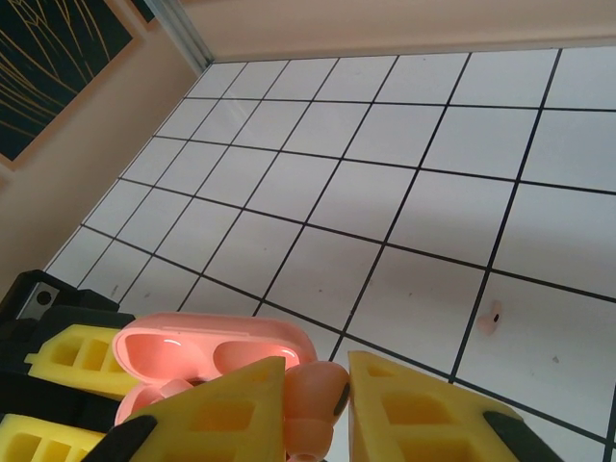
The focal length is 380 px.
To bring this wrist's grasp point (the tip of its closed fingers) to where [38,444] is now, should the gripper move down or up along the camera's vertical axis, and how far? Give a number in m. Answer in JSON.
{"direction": "down", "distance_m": 0.031}

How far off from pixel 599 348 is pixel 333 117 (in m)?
0.392

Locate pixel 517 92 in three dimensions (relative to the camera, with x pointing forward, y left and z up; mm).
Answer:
(424, -236, 160)

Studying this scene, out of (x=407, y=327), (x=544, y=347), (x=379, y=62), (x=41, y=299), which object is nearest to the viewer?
(x=41, y=299)

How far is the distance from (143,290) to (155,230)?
0.096 m

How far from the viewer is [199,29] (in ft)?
2.509

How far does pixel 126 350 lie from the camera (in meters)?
0.109

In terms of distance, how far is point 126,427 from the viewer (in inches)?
2.39

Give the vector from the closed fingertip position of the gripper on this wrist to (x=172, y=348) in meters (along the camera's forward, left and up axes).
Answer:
(0.019, 0.042, 0.001)

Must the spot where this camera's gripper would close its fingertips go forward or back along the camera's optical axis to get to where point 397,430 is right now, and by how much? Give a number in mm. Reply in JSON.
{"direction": "back", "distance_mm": 35}

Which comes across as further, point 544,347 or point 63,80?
point 63,80

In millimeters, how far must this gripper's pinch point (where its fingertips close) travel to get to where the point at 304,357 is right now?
7

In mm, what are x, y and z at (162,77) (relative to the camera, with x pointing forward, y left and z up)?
(762, 294, 318)

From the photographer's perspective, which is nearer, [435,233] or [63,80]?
[435,233]

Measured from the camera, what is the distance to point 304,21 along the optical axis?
2.066 feet

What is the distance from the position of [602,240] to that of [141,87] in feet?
2.499

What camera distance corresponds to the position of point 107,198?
0.637 metres

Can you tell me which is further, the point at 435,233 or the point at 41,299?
the point at 435,233

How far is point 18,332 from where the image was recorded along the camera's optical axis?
0.141 meters

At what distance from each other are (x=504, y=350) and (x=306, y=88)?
461 mm

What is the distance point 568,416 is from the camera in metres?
0.257

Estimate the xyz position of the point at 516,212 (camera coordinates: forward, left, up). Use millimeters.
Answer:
(349, -193, 21)

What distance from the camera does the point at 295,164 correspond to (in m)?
0.501

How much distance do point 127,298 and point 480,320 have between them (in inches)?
16.29

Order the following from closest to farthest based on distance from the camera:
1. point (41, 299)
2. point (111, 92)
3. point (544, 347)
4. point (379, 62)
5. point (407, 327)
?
point (41, 299), point (544, 347), point (407, 327), point (379, 62), point (111, 92)

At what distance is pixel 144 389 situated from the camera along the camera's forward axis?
114 millimetres

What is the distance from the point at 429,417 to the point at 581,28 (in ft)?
1.793
